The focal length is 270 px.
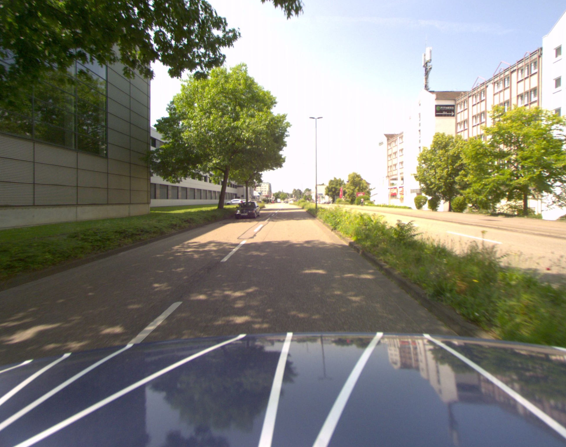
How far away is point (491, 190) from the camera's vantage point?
70.5ft

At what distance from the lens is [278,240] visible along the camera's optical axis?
10551mm

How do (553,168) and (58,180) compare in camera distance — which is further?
(553,168)

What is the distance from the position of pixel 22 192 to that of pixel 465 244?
19.8 metres

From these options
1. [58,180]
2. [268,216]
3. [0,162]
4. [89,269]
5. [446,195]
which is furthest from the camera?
[446,195]

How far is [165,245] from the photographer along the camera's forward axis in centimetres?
1014

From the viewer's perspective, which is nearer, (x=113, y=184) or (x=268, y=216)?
(x=113, y=184)

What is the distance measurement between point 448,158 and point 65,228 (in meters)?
30.8

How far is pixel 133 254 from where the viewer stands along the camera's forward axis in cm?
887

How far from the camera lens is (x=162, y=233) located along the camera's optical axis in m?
11.6

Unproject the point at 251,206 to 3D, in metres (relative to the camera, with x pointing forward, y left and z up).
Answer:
(24.31, 2.84, 1.60)

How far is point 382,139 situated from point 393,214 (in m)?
50.2

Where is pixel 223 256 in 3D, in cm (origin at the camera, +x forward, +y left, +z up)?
(816, 176, -95)

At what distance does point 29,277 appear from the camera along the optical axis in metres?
5.82

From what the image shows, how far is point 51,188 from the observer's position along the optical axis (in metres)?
14.8

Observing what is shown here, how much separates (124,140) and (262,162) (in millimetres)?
11477

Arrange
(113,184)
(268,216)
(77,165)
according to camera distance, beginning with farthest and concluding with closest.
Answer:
1. (268,216)
2. (113,184)
3. (77,165)

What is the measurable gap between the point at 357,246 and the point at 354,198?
63.8m

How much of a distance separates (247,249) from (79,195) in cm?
1400

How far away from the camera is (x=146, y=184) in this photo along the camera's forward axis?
24.4 metres

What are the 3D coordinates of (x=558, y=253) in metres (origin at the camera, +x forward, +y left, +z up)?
(8.06, -8.51, -0.89)

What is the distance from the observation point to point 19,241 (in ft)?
32.3
